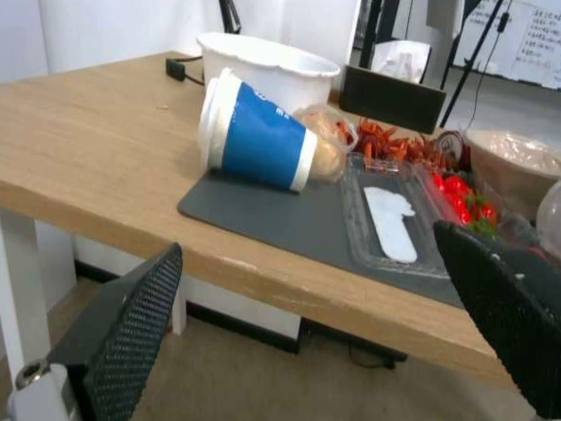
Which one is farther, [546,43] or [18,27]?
[546,43]

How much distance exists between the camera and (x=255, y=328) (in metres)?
1.12

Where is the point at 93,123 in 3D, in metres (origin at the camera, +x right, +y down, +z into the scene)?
(-0.240, -0.084, 0.390)

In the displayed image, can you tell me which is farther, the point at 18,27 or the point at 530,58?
the point at 530,58

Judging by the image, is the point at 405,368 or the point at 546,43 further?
the point at 546,43

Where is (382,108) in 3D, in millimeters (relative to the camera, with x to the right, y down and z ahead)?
(234, -174, 695)

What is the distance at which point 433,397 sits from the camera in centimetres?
110.8

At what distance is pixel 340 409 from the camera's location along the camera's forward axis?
1.00 m

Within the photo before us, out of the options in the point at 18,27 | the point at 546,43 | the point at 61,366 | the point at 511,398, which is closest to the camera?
the point at 61,366

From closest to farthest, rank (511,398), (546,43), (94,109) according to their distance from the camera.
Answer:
1. (94,109)
2. (511,398)
3. (546,43)

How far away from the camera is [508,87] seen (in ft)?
8.34

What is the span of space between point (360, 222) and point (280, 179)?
9.1 cm

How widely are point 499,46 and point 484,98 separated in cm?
47.3

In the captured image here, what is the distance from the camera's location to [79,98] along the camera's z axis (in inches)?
17.73

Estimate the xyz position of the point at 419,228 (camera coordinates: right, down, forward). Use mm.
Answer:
(149, 15, 324)

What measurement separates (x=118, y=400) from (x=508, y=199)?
46.4 centimetres

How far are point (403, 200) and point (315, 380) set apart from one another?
835 millimetres

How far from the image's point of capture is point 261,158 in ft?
1.05

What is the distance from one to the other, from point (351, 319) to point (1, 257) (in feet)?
1.53

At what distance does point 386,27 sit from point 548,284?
0.93 m

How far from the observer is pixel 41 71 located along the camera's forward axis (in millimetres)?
873

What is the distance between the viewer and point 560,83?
2227 millimetres

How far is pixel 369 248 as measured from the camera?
0.948 ft
